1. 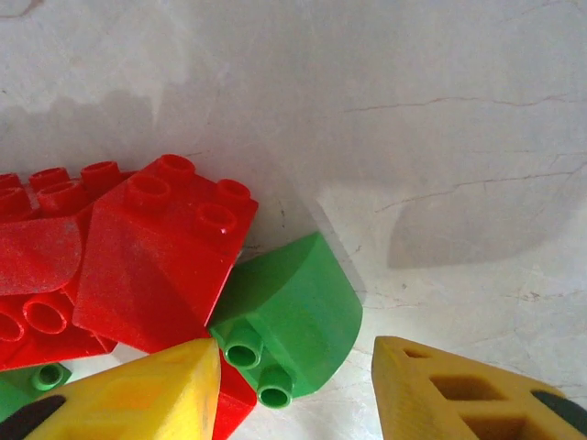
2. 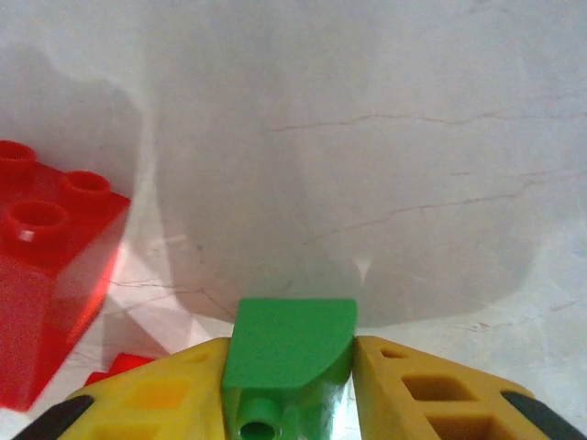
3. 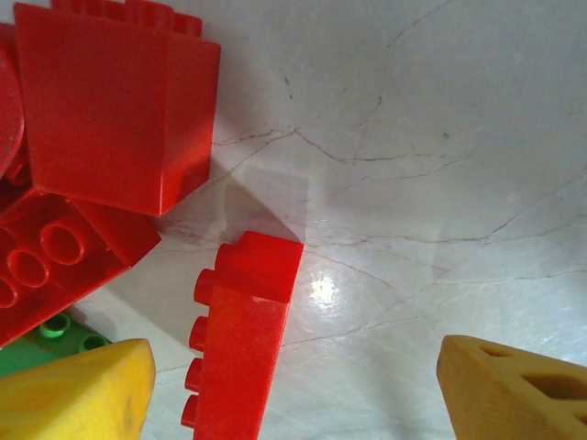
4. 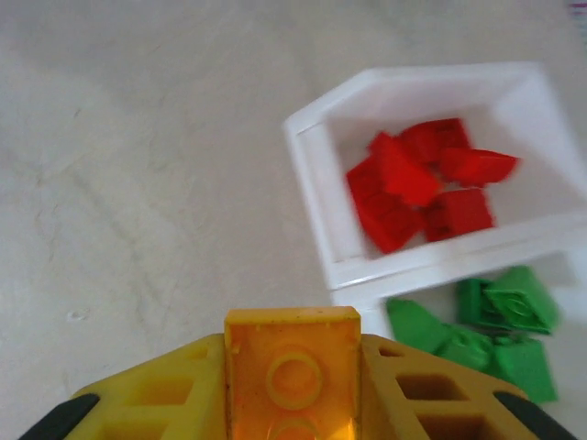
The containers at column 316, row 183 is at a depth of 22.4 cm.
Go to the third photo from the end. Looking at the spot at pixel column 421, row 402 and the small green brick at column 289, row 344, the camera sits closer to the spot at pixel column 421, row 402.
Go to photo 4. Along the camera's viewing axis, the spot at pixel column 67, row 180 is 23.1 cm out.
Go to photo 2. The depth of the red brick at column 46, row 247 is 6.1 cm.
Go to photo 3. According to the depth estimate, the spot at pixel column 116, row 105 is 7.2 cm from the camera.
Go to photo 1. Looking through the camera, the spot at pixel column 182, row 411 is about 6.4 cm away.
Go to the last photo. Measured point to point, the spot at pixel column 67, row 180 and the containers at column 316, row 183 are 16.1 cm apart.
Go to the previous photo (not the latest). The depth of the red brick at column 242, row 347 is 9.4 cm.
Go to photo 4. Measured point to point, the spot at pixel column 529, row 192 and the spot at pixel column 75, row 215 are 30.8 cm apart.
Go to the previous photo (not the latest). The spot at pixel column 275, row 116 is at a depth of 10.0 cm.
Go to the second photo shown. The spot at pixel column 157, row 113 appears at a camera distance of 7.7 cm.
